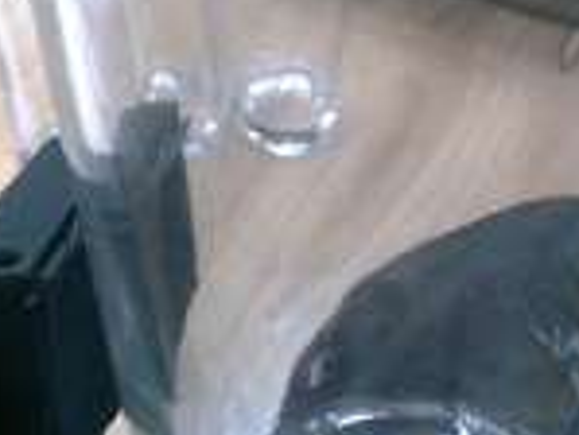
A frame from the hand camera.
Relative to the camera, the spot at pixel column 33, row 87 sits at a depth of 28.2 cm.
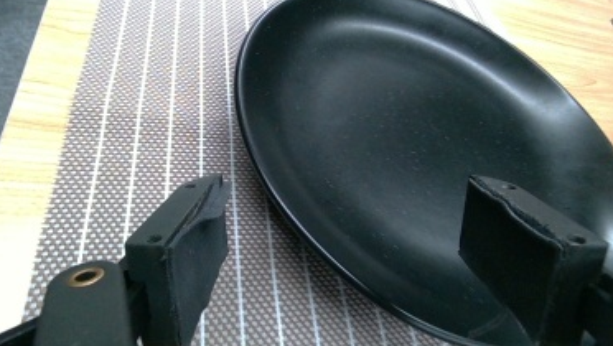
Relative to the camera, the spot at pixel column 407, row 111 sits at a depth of 19.8 cm.
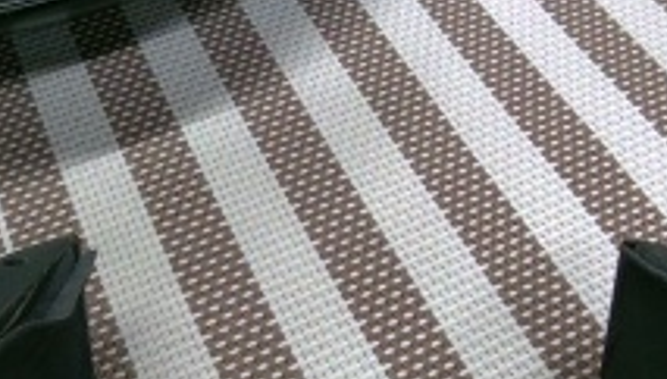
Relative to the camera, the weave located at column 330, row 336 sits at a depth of 10.4 cm.
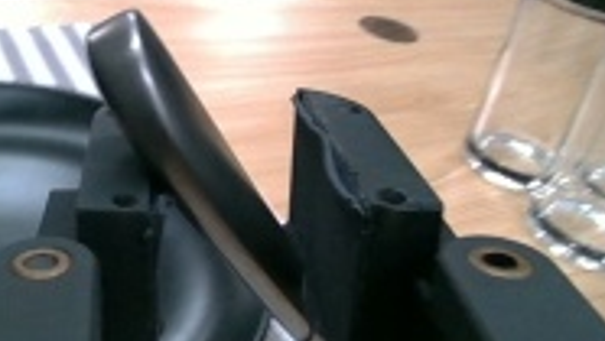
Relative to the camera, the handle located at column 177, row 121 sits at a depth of 8.6 cm.
